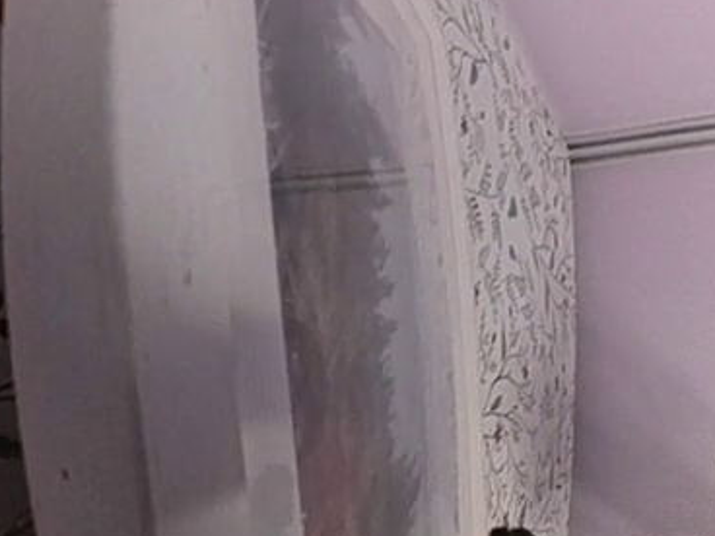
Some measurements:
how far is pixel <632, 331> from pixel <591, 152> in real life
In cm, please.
Roughly 24.7 centimetres in a straight line.
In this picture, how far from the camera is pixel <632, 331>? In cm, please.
76.5 centimetres or so.
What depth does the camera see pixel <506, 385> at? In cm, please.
The camera is 47.7 centimetres from pixel <506, 385>.
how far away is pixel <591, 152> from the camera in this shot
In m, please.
Its depth is about 0.848 metres.
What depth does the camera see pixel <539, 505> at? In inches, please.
22.0 inches from the camera.
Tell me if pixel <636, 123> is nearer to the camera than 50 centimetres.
no
